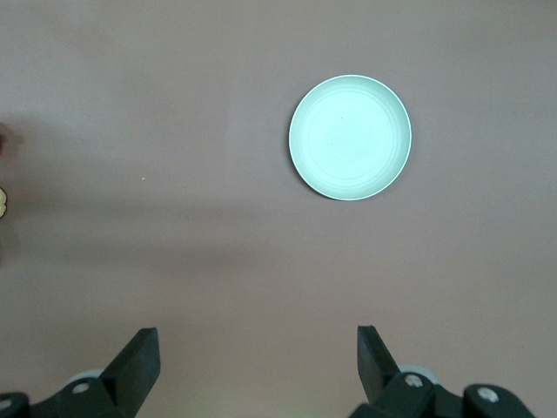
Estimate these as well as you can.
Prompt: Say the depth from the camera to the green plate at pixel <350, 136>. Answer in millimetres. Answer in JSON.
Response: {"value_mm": 629}

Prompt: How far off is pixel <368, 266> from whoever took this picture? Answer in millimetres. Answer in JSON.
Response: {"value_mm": 661}

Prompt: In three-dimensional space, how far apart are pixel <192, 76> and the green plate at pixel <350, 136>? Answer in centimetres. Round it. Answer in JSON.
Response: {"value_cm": 31}

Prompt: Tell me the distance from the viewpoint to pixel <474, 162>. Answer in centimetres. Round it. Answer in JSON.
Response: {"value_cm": 64}

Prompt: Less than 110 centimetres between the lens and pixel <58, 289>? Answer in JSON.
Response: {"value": true}

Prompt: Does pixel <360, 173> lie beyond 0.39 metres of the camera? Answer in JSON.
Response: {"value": true}

